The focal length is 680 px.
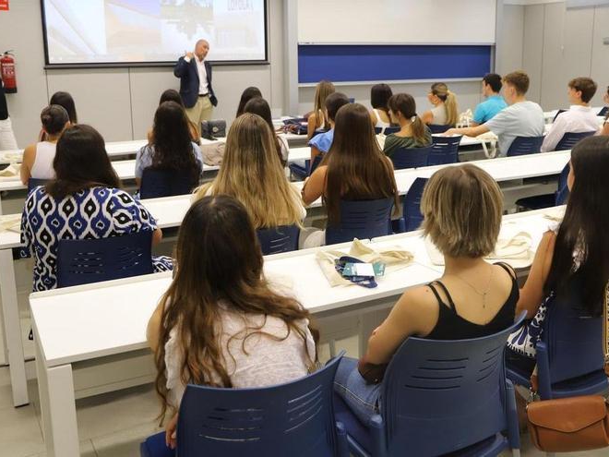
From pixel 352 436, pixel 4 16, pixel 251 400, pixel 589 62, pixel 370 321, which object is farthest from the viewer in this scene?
pixel 589 62

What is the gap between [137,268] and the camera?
2.74 meters

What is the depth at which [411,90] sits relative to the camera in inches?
449

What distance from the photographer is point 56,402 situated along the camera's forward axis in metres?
1.79

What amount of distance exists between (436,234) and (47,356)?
1080 millimetres

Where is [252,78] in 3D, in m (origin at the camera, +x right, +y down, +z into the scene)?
(-0.74, -2.14, 9.77)

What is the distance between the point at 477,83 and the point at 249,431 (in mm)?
11448

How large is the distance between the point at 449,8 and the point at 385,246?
959 centimetres

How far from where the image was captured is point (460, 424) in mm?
1776

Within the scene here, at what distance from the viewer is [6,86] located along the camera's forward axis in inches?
316

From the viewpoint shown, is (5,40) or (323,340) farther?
(5,40)

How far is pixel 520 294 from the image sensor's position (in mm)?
2183

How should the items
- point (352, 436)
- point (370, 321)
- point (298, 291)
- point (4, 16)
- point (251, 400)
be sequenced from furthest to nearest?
point (4, 16) → point (370, 321) → point (298, 291) → point (352, 436) → point (251, 400)

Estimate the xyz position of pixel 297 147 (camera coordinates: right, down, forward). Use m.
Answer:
(-0.07, -0.80, 6.74)

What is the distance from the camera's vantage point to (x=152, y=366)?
2.25 m

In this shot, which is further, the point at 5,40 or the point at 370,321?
the point at 5,40

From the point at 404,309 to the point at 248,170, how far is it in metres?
1.36

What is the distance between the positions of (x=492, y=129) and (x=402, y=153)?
4.82 ft

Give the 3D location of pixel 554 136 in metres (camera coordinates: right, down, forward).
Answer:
(2.11, -0.78, 5.75)

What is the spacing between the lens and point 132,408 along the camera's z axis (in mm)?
3088

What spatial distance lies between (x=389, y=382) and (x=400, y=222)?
2.35 metres

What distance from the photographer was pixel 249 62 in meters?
9.64

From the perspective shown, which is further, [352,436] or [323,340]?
[323,340]
